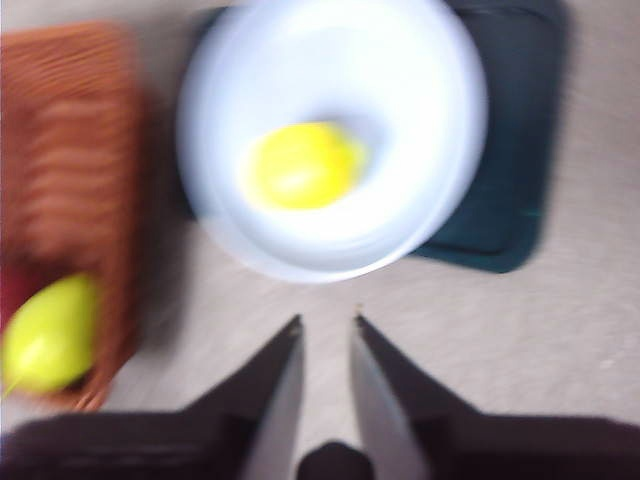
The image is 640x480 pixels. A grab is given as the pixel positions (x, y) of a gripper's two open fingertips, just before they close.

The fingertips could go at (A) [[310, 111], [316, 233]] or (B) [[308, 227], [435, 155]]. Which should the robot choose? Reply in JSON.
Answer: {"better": "A", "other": "slips"}

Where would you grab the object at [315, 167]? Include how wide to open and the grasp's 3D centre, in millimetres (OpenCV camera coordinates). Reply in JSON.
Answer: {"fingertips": [[310, 117], [311, 228]], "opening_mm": 71, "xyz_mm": [-11, -42, 288]}

